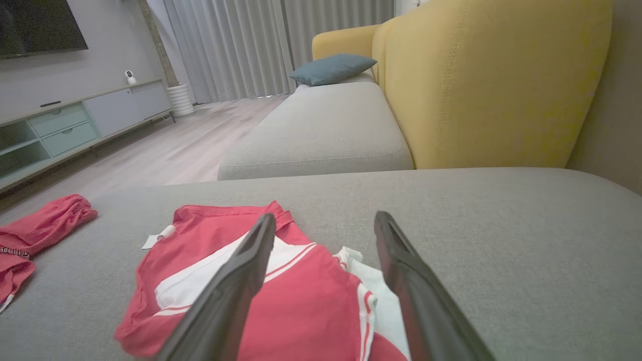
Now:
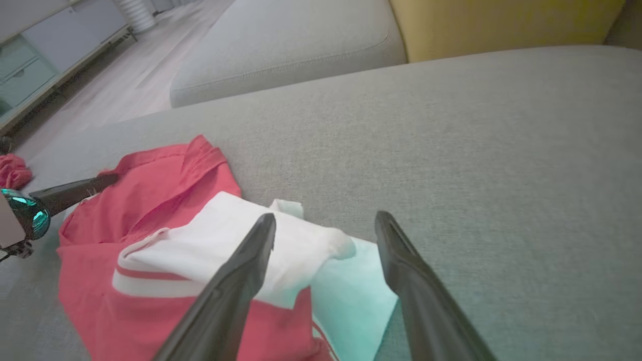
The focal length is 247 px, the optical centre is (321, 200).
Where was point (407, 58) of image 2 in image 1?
[415, 166]
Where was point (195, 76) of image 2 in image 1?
[246, 158]
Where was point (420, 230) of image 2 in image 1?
[449, 280]
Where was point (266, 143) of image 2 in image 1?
[321, 212]
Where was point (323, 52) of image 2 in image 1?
[352, 154]
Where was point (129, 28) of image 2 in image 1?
[171, 111]
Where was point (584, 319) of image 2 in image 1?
[574, 344]
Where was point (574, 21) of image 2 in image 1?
[541, 151]
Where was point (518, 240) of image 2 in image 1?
[520, 290]
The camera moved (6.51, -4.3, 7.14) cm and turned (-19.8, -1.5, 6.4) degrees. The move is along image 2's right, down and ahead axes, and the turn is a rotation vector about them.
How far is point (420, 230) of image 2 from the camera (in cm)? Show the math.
In image 1: (449, 280)
Lens distortion: small
Corrected for the turn = (449, 280) rotated by (19.8, 1.5, -6.4) degrees = (455, 178)
Parallax in y = 178 − 230 = -52 px
Pixels from centre = 178 − 200 = -22 px
Depth = (focal length × move down − pixels from centre × move ahead) / parallax = (247 × (-4.3) − (-22) × 7.14) / (-52) = (-1062.1 − (-157.08)) / (-52) = -905.02 / (-52) = 17.4 cm
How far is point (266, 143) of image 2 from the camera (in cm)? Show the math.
In image 1: (321, 212)
Lens distortion: small
Corrected for the turn = (321, 212) rotated by (19.8, 1.5, -6.4) degrees = (324, 124)
Parallax in x = 324 − 266 = 58 px
Pixels from centre = 324 − 321 = 3 px
Depth = (focal length × move right − pixels from centre × move ahead) / parallax = (247 × 6.51 − 3 × 7.14) / 58 = (1607.97 − 21.42) / 58 = 1586.55 / 58 = 27.4 cm
